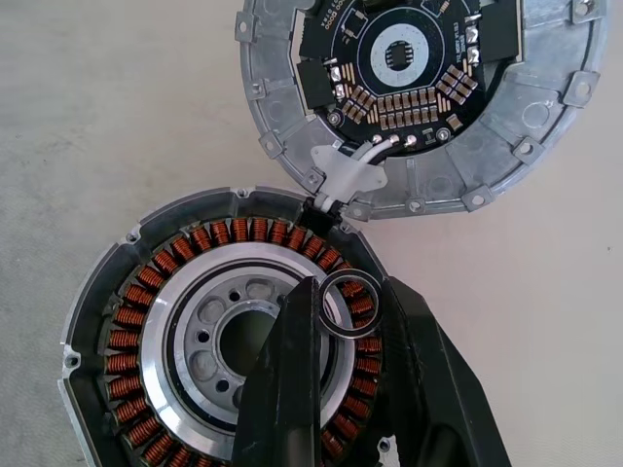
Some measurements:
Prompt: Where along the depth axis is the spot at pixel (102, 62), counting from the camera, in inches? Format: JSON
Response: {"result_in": 6.3}

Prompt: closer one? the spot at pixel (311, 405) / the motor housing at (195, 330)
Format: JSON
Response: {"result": "spot at pixel (311, 405)"}

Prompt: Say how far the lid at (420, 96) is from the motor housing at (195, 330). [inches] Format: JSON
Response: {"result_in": 3.2}

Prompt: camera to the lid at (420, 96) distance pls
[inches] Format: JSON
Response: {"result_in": 3.8}

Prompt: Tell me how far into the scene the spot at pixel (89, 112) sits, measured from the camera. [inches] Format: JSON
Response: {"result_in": 5.9}

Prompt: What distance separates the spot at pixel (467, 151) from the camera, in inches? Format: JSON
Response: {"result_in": 3.7}

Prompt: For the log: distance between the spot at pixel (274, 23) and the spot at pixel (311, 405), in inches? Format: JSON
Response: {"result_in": 3.6}

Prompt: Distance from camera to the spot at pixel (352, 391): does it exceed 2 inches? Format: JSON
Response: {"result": true}

